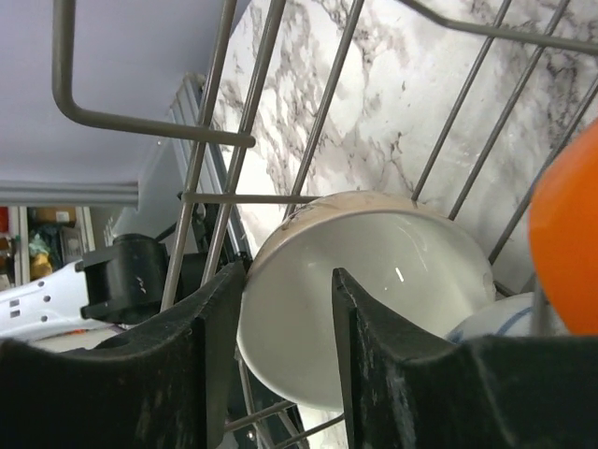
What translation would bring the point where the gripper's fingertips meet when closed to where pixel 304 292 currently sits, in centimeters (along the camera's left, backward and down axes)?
(-0.7, -3.1, 1.2)

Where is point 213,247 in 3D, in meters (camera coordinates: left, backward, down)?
(0.046, -0.189, 0.010)

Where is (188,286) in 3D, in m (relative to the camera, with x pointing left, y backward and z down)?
(0.125, -0.403, 0.065)

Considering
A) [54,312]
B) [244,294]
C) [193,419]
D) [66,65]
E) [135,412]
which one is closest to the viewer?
[135,412]

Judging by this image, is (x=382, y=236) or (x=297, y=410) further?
(x=297, y=410)

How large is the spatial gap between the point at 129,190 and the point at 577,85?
0.704 m

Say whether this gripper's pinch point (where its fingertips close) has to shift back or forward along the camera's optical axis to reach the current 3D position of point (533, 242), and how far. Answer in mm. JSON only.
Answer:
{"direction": "back", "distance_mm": 44}

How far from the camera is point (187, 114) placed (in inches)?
20.91

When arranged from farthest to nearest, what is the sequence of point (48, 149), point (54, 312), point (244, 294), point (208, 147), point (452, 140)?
point (48, 149) → point (208, 147) → point (54, 312) → point (452, 140) → point (244, 294)

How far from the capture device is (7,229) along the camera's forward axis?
186.8 cm

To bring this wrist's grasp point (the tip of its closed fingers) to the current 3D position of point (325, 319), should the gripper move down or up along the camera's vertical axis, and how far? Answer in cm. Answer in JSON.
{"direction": "down", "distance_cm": 2.7}

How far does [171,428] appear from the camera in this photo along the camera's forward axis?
0.233 ft

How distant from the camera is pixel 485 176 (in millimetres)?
216

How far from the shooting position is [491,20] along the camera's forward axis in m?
0.210

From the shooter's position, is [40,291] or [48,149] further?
[48,149]

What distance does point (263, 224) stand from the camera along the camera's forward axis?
39.3 cm

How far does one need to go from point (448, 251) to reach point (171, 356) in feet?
0.434

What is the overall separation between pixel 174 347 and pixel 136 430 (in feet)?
0.052

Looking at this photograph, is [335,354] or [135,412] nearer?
[135,412]

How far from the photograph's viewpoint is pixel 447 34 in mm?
231

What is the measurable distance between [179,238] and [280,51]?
26.3 cm

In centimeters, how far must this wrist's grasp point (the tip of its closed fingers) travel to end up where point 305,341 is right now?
5.0

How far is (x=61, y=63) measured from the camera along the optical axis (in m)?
0.112

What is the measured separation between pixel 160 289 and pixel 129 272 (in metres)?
0.033

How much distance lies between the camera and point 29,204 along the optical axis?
60.6 cm

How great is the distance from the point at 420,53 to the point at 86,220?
2.247 meters

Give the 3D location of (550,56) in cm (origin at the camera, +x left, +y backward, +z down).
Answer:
(-13.0, -18.9, -8.9)
